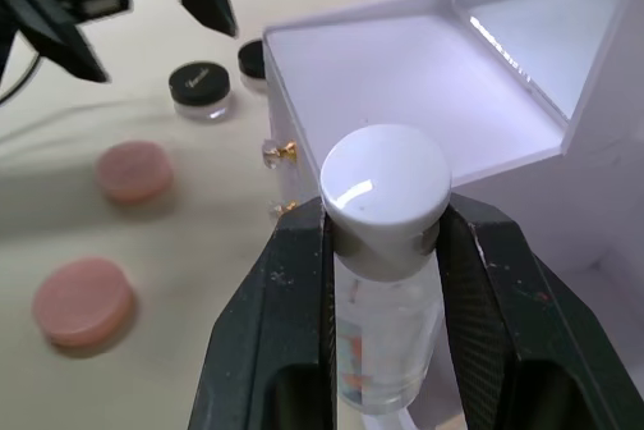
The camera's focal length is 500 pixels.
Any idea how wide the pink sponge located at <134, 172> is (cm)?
roughly 6 centimetres
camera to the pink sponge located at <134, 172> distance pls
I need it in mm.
Somewhere near 397 millimetres.
